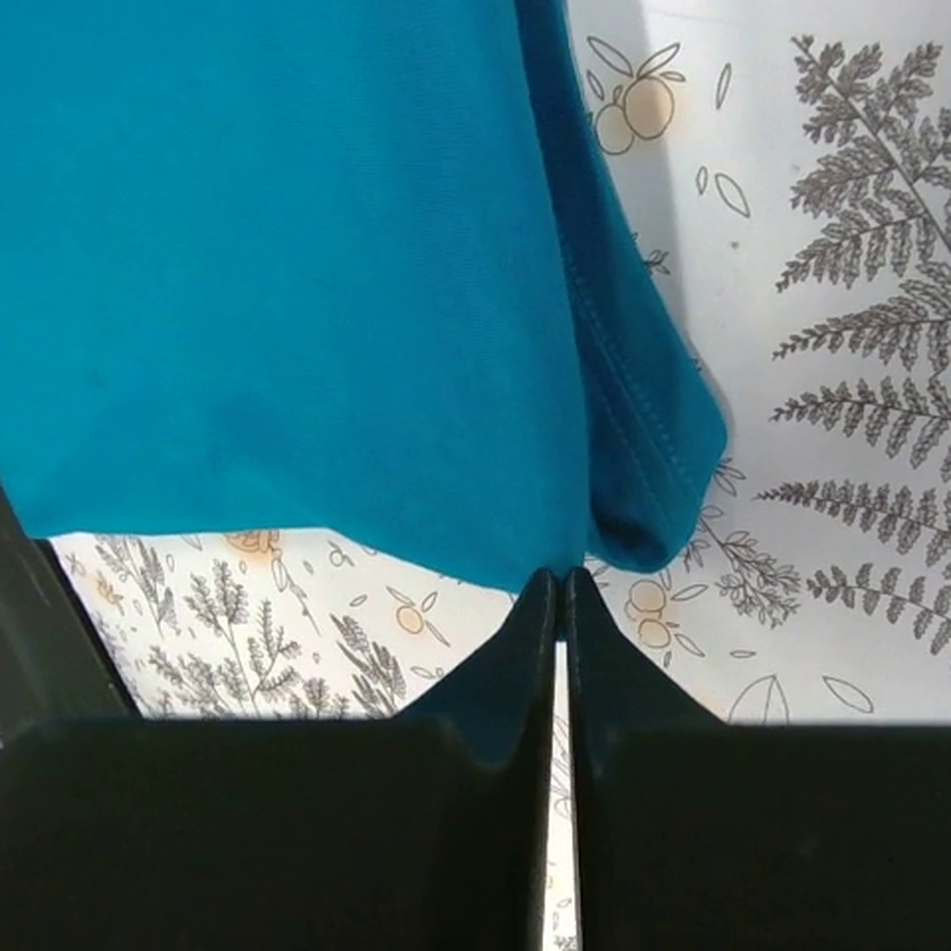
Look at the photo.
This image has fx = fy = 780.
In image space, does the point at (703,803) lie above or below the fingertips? In the photo, the point at (703,803) is below the fingertips.
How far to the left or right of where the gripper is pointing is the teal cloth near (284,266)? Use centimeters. Just about 6.3 centimeters left.
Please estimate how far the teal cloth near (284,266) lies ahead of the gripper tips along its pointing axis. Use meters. 0.068 meters along the approach axis.
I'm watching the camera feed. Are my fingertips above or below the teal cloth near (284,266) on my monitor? The fingertips appear below the teal cloth near (284,266) in the photo.
